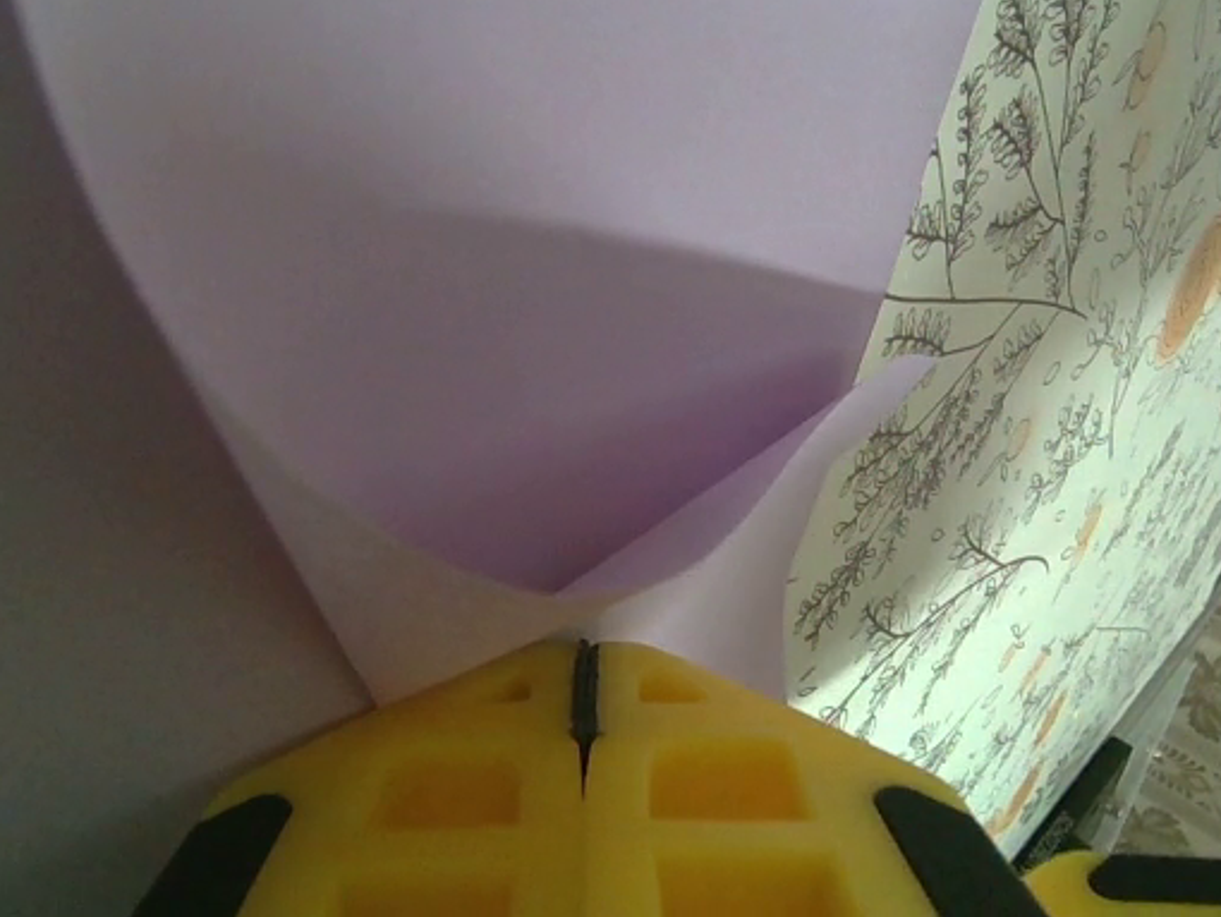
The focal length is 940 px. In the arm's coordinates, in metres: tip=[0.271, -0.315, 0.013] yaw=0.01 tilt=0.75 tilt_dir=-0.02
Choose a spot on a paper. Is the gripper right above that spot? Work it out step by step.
Paper: at (496, 106)
Spot straight below the gripper: (566, 677)
Offset right in the image ≈ -0.006 m
Offset up in the image ≈ 0.059 m
Image right, in the arm's axes = (cos(yaw), sin(yaw)) = (cos(0.01), sin(0.01)) = (1.000, 0.010)
Image up, in the arm's axes = (-sin(yaw), cos(yaw)) = (-0.010, 1.000)
Move = offset right * image right + offset up * image up = -0.006 * (1.000, 0.010) + 0.059 * (-0.010, 1.000) = (-0.007, 0.059) m
New position = tip + move = (0.271, -0.315) + (-0.007, 0.059) = (0.264, -0.256) m
Distance to move = sqrt((-0.007)^2 + 0.059^2) = 0.059 m
Lined up (within 0.02 m)? 0.059 >= 0.02, so no
